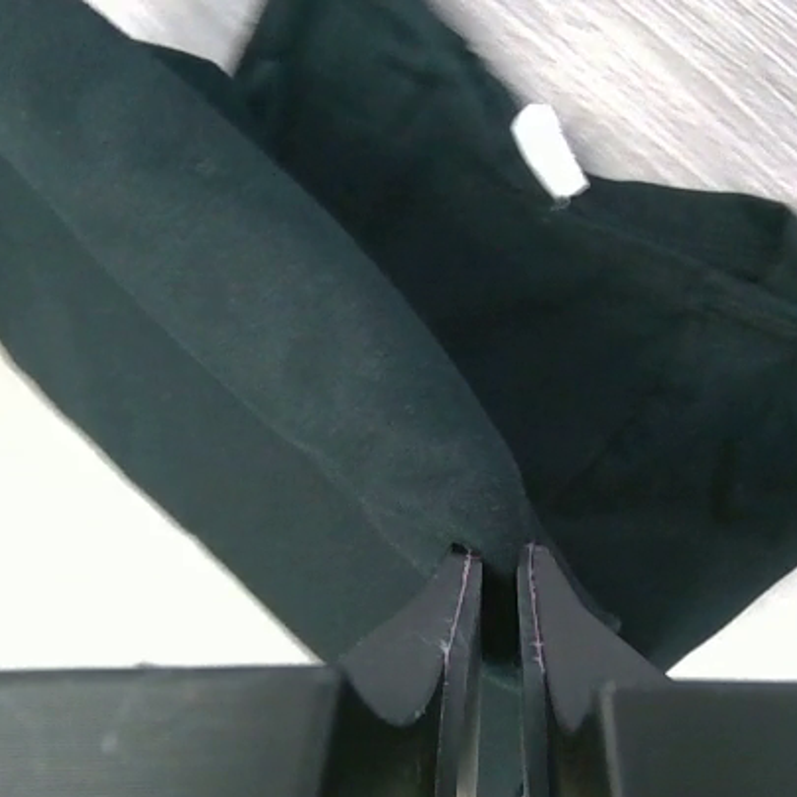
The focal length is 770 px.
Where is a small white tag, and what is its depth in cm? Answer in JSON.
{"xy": [548, 154], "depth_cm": 26.2}
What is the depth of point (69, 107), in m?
0.188
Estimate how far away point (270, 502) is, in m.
0.312
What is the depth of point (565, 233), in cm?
26.7
